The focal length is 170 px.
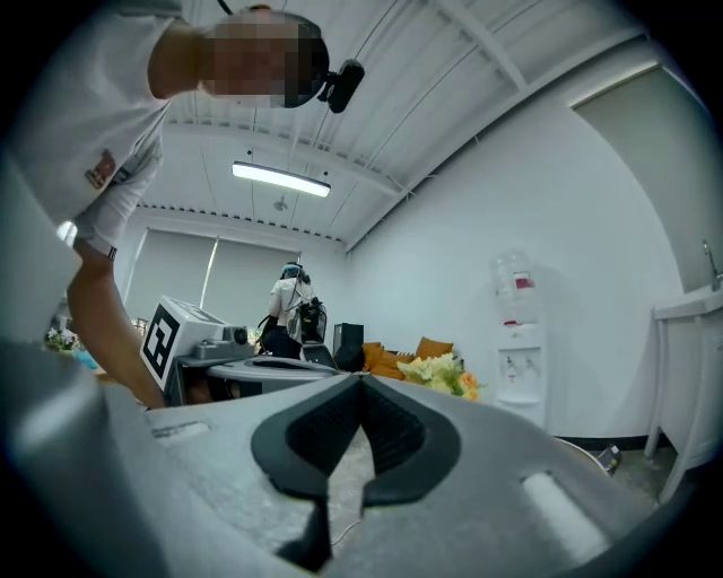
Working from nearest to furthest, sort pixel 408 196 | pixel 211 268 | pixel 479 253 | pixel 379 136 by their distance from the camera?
pixel 479 253 < pixel 379 136 < pixel 408 196 < pixel 211 268

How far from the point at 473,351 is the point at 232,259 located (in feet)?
13.223

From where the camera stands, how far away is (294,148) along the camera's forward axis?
4.801 feet

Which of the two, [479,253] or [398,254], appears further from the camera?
[398,254]

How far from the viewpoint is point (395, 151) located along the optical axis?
174.3 centimetres

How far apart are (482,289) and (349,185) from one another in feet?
7.239

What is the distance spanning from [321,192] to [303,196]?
0.756 m

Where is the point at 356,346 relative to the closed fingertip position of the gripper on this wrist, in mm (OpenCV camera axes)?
(-84, 733, 2192)

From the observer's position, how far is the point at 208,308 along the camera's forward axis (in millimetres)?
2499

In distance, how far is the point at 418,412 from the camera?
5.9 cm

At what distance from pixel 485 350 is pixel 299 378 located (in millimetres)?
1510

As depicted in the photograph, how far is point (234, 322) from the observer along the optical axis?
8.779 feet

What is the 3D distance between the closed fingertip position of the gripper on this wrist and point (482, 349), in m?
1.498

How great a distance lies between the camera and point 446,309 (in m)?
1.543

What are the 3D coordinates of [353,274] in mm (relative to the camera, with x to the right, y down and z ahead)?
(-208, -309, 3551)

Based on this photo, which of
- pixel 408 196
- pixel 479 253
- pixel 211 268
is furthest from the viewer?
pixel 211 268

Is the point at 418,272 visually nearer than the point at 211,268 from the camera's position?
Yes

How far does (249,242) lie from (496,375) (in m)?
4.042

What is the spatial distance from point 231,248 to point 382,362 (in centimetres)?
347.7

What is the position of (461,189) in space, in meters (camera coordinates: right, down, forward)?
(1.042, -1.065, 1.503)

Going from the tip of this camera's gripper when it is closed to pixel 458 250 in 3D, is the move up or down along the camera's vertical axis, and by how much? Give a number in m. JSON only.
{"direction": "up", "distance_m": 0.439}

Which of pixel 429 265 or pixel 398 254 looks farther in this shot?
pixel 398 254

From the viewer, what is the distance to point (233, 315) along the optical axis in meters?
2.688

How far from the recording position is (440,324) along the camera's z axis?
1583 millimetres

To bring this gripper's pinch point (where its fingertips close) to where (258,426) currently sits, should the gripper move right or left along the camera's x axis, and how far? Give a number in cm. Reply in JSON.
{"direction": "left", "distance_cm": 2.8}

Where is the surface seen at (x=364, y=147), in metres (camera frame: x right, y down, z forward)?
(0.016, -1.715, 1.701)

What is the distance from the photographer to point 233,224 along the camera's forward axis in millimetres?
2724
